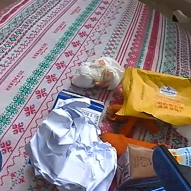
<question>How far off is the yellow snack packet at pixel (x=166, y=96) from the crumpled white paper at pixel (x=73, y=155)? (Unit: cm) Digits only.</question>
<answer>15.2</answer>
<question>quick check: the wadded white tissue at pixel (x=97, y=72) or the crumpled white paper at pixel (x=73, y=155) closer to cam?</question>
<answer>crumpled white paper</answer>
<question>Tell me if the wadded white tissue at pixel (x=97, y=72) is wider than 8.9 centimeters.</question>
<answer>No</answer>
